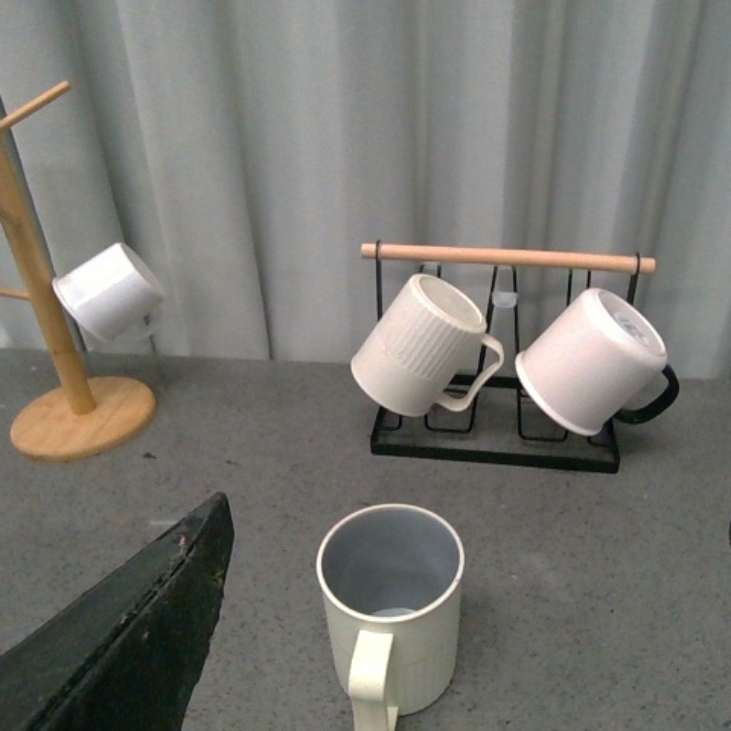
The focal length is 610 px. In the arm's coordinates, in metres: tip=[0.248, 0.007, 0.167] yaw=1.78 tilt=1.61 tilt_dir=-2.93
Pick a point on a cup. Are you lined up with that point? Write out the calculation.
Cup: at (392, 605)
Spot straight below the gripper: below the picture
Gap right in the picture ≈ -0.036 m
Gap up in the picture ≈ 0.214 m
Picture right, in the arm's axes = (cos(yaw), sin(yaw)) = (cos(1.78), sin(1.78)) = (-0.208, 0.978)
Picture up, in the arm's axes = (-sin(yaw), cos(yaw)) = (-0.978, -0.208)
Move = gap right × picture right + gap up × picture up = -0.036 × (-0.208, 0.978) + 0.214 × (-0.978, -0.208) = (-0.202, -0.080) m
Target = tip + move = (0.248, 0.007) + (-0.202, -0.080) = (0.046, -0.073) m
Distance to move = √((-0.202)² + (-0.080)²) = 0.217 m
Lined up (within 0.02 m)? 0.217 ≥ 0.02, so no
